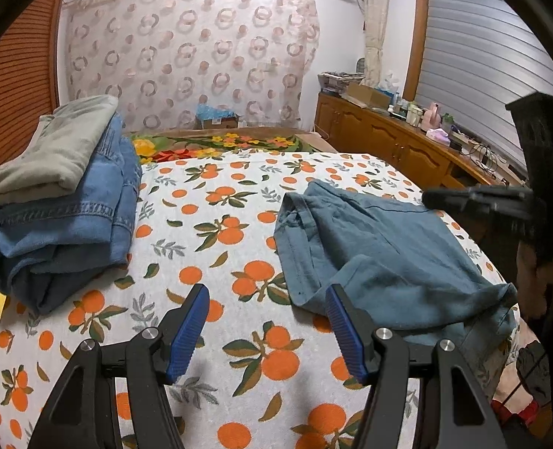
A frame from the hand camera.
Roughly how far is the spot at pixel (x=142, y=356) from the spot at pixel (x=318, y=38) in the actual scene? No need to be exact. Roughly 2486 mm
How far back from the lens is the spot at pixel (x=199, y=362)? No need to be exact. Roughly 135 mm
Say the depth of the spot at pixel (x=417, y=114). No need to be exact. Roughly 1385 mm
depth of the spot at pixel (x=149, y=275)
No need to be exact. Roughly 183 mm
Tell me the distance from the viewpoint to the spot at pixel (x=318, y=38). No need to be exact. Roughly 1657 mm
Okay, the spot at pixel (x=142, y=356) versus the spot at pixel (x=283, y=157): which one's closer to the camera? The spot at pixel (x=142, y=356)
For this image, determine the depth of the spot at pixel (x=188, y=85). No need to be exact. Roughly 1613 mm
